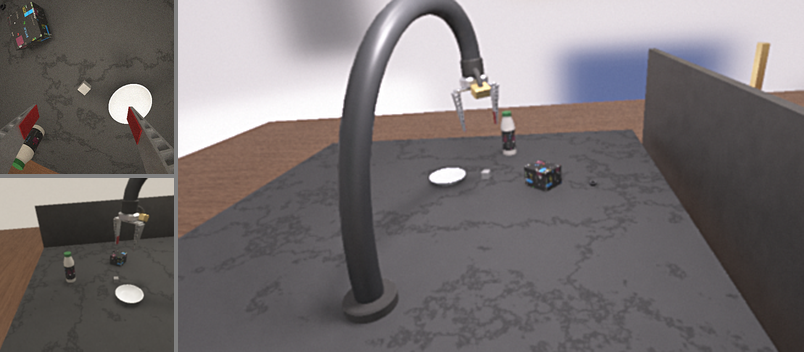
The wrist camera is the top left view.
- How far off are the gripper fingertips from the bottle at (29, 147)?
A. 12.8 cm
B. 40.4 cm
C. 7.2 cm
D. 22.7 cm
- D. 22.7 cm
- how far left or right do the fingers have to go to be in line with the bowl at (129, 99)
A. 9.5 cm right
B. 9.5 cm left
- A. 9.5 cm right
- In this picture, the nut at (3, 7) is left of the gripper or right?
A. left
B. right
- A. left
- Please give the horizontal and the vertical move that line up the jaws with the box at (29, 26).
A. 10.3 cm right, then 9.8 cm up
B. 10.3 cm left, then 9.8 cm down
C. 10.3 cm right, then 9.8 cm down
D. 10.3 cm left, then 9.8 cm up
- D. 10.3 cm left, then 9.8 cm up
